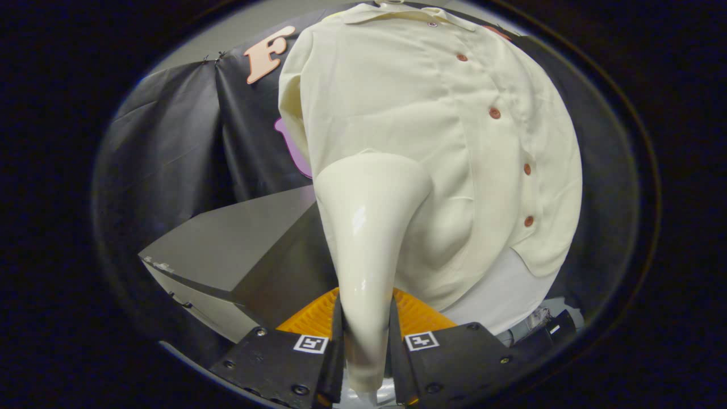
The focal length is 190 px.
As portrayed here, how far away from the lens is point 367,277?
0.360 ft

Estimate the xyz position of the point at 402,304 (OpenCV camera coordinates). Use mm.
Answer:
(23, 70, 108)

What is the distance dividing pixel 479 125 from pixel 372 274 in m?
0.185

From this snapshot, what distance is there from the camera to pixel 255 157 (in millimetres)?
558

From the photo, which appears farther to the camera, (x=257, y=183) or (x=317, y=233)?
(x=257, y=183)

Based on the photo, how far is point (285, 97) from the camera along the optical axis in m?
0.162

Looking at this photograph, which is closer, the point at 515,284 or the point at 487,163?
the point at 487,163

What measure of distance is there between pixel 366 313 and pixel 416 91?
8.82 inches

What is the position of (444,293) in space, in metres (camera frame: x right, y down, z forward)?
(0.092, 0.111, 0.189)

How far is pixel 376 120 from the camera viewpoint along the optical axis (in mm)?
160

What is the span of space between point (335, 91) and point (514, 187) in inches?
8.89

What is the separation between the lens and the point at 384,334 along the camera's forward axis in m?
0.096

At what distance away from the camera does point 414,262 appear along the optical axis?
19.1cm

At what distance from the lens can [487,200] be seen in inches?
6.50

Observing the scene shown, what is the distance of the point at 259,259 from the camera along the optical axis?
11.6 centimetres

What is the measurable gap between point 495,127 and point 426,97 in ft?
0.265

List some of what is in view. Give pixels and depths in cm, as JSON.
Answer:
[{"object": "cream button-up shirt", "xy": [398, 101], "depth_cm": 15.2}, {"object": "grey bench", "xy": [227, 238], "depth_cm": 17.0}, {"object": "square markers", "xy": [310, 343], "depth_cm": 5.8}]

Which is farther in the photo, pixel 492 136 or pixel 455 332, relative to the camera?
pixel 492 136
